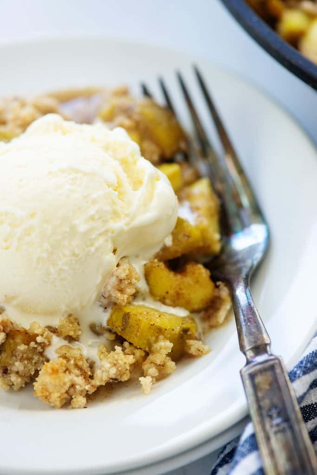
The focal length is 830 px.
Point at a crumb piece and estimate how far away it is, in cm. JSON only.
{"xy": [64, 379], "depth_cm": 22.7}
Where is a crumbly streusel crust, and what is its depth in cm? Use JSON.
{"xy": [120, 284], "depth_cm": 24.0}
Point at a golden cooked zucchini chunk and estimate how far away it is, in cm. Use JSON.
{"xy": [146, 125], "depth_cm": 30.2}
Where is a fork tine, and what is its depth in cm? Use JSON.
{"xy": [217, 172], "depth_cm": 29.3}
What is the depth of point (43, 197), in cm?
24.0
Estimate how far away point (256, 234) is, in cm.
27.0
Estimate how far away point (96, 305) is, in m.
0.245
